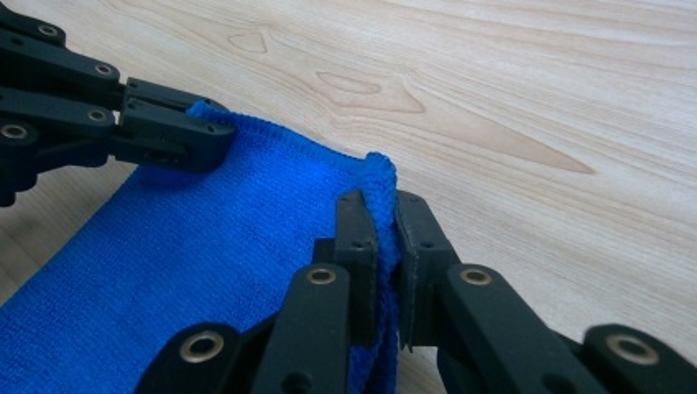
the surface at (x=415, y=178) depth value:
14.9 cm
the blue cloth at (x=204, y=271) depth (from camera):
12.2 cm
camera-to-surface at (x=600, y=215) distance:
12.9 cm
